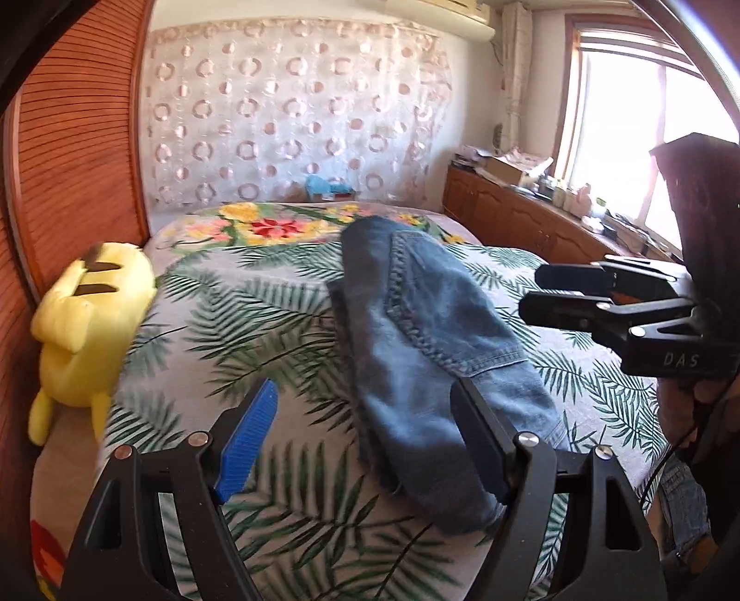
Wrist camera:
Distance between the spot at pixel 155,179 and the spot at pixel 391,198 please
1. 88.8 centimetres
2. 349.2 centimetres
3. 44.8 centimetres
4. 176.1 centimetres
4. 176.1 centimetres
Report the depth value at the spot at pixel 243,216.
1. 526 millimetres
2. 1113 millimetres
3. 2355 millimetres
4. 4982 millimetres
2. 1113 millimetres
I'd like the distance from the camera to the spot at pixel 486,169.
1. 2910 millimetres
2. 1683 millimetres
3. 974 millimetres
2. 1683 millimetres
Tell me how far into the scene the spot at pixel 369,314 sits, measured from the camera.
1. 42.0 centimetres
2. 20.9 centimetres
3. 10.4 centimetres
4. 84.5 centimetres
2. 20.9 centimetres
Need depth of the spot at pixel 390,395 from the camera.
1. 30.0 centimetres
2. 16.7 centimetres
2. 16.7 centimetres
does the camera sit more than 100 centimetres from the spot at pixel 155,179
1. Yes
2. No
1. Yes
